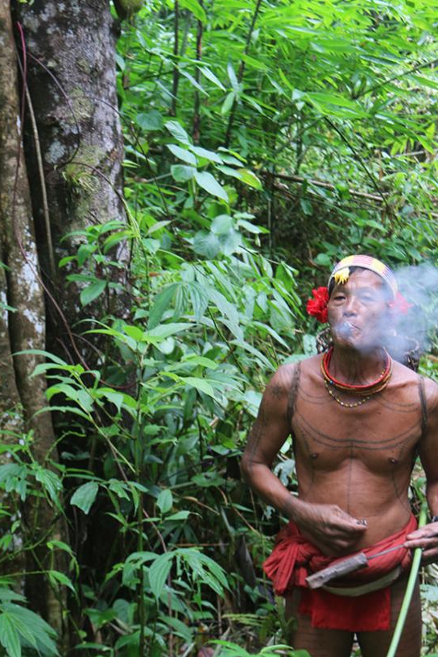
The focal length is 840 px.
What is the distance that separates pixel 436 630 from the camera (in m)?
3.22

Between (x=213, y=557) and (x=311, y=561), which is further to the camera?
(x=213, y=557)

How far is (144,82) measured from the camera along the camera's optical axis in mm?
3891

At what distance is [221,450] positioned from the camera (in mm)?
3041

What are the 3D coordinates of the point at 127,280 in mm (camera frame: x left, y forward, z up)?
(313, 2881, 164)

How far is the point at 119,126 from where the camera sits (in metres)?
2.99

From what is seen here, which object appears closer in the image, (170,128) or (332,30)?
(170,128)

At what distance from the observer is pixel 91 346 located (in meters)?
2.80

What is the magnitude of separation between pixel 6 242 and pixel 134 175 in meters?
1.55

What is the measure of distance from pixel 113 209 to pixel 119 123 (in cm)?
33

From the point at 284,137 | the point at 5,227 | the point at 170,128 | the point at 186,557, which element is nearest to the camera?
the point at 186,557

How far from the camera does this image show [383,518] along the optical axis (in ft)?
8.06

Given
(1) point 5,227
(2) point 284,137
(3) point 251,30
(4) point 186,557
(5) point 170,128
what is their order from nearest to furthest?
1. (4) point 186,557
2. (1) point 5,227
3. (5) point 170,128
4. (3) point 251,30
5. (2) point 284,137

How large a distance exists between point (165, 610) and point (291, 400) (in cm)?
78

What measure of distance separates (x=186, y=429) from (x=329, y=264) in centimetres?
233

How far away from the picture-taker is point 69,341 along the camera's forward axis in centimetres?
280

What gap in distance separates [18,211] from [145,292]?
20.5 inches

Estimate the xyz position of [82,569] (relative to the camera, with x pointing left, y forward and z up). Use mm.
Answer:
(449, 2742, -794)

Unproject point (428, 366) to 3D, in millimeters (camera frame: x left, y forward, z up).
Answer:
(-1222, 4904, -223)

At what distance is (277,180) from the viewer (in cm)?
506

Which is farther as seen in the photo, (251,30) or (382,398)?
(251,30)

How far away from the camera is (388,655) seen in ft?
7.69

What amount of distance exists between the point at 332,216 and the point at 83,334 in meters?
2.88
